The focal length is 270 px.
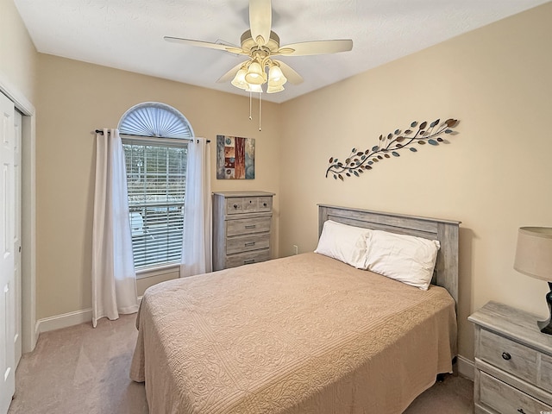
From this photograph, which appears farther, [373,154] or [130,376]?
[373,154]

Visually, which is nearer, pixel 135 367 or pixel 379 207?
pixel 135 367

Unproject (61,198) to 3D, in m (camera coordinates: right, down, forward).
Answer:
(-2.15, -0.08, 2.76)

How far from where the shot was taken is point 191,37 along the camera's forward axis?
7.34 ft

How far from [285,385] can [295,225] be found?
9.57 feet

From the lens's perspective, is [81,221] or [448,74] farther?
[81,221]

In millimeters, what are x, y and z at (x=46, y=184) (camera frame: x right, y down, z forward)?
(-2238, -223, 2674)

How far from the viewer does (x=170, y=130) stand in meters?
3.41

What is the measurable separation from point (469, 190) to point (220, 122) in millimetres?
2894

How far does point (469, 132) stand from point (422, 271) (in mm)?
1154

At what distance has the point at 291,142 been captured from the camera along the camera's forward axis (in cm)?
403

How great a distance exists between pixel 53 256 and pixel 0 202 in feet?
4.27

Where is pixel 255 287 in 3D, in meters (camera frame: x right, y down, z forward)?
(-0.16, 0.62, 2.12)

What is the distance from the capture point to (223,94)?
12.0 feet

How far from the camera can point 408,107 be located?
2549 millimetres

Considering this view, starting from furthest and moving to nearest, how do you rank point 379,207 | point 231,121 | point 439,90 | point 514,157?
1. point 231,121
2. point 379,207
3. point 439,90
4. point 514,157

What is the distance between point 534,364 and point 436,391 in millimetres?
702

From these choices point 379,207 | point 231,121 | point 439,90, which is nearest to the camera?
point 439,90

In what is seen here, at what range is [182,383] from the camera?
117 centimetres

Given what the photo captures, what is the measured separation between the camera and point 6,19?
1.71m

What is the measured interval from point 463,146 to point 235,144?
264 cm

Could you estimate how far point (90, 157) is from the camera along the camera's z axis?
2.87 metres

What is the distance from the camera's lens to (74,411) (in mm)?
1797
